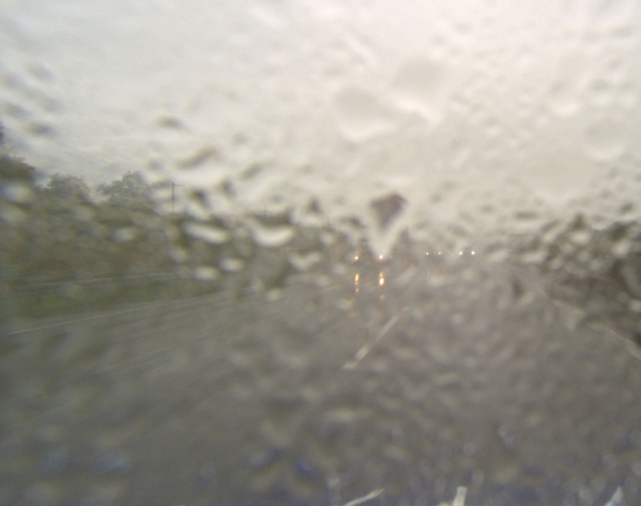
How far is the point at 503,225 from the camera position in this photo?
2940mm

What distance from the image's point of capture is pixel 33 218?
26.5 metres

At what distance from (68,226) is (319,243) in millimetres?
33423

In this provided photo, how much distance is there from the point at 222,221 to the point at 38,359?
121 ft

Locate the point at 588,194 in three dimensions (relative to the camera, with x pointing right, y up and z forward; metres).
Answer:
(1.71, 0.38, 2.70)

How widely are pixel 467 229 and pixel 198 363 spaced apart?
5.89 m

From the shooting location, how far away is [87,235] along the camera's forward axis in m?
27.3

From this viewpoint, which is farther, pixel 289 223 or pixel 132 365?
pixel 289 223

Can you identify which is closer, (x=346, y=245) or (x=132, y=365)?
(x=132, y=365)

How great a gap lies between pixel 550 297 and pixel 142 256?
69.3ft

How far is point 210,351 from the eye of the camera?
8744mm

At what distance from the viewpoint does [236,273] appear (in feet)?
93.2

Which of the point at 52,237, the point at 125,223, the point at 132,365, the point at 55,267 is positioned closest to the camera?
the point at 132,365

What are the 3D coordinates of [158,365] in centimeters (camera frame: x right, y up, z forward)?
(-215, -164, 791)

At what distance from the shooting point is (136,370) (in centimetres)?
770

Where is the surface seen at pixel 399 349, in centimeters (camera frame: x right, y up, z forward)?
(133, -157, 765)

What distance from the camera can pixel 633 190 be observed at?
2485mm

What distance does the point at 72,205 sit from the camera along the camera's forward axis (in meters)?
27.2

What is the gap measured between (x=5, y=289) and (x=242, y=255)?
21422 millimetres

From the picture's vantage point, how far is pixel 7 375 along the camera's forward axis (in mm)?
8255

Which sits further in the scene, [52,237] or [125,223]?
[125,223]

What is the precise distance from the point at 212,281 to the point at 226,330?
15.7 meters

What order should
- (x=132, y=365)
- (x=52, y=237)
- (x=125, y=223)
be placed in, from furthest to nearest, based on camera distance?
(x=125, y=223) → (x=52, y=237) → (x=132, y=365)
